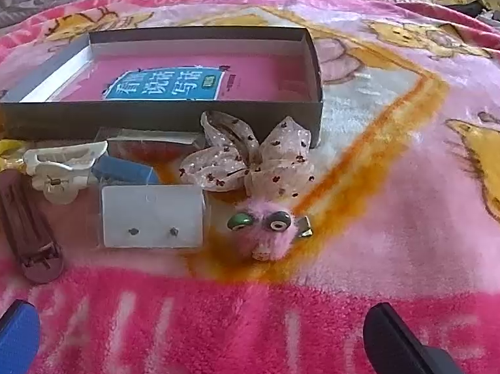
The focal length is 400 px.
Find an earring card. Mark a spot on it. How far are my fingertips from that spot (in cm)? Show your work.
Where the fingertips would meet: at (205, 305), depth ≈ 12.9 cm
Earring card: at (154, 217), depth ≈ 25.0 cm
Forward = object depth - fingertip depth = 25.0 - 12.9 = 12.1 cm
Right of the fingertips ≈ -3.1 cm
Down from the fingertips ≈ -2.2 cm
Distance = √(forward² + right² + down²) = √(12.1² + (-3.1)² + (-2.2)²) = 12.7 cm
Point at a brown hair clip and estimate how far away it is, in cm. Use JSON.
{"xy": [25, 226], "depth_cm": 27.1}
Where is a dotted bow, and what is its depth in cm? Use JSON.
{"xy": [247, 159], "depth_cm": 28.5}
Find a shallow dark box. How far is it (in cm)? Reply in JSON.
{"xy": [164, 114], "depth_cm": 32.2}
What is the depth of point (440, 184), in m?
0.271
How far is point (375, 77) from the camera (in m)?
0.423
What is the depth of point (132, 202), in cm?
25.0
